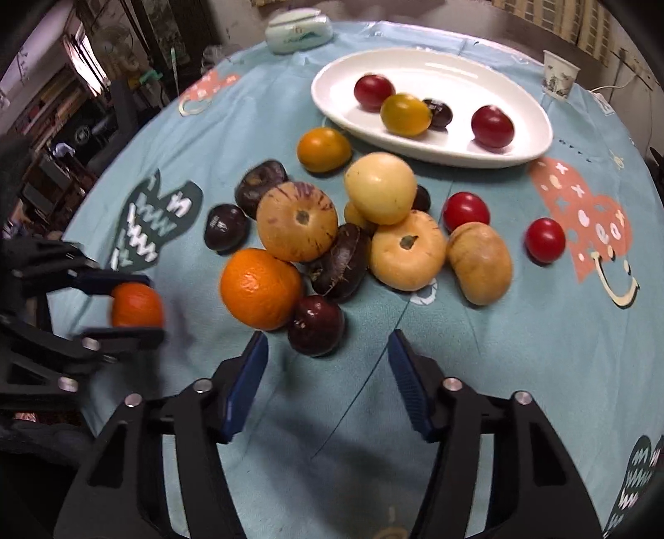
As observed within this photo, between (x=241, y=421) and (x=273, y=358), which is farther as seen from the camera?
(x=273, y=358)

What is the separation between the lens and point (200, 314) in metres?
0.16

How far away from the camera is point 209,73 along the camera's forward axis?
0.35 m

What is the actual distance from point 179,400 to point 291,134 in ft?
0.79

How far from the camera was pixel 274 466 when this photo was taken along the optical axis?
11.1cm

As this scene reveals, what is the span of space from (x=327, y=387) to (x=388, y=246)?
0.08m

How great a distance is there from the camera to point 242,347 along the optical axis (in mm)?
145

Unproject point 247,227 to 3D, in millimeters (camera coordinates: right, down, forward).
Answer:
(-60, -33, 182)

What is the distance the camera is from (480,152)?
0.572ft

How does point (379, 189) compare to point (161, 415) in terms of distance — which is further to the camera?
point (379, 189)

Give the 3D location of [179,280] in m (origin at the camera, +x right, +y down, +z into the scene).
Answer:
(-0.115, 0.007, 0.173)

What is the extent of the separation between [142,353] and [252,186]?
15.5 centimetres

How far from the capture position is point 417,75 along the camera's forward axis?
24.2 centimetres

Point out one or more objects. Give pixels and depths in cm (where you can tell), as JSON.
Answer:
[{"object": "larger orange", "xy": [261, 287], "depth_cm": 12.1}, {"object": "light blue cloth", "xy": [518, 353], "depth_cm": 11.8}, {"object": "dark plum", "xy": [316, 326], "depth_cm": 12.2}, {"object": "white oval plate", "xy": [535, 137]}, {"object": "paper cup", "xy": [557, 76]}, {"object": "pale lidded dish", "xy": [299, 30]}]

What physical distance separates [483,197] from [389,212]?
9.9 cm

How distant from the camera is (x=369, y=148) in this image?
0.647ft

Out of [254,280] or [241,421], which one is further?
[254,280]

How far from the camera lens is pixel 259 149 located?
22.3 cm
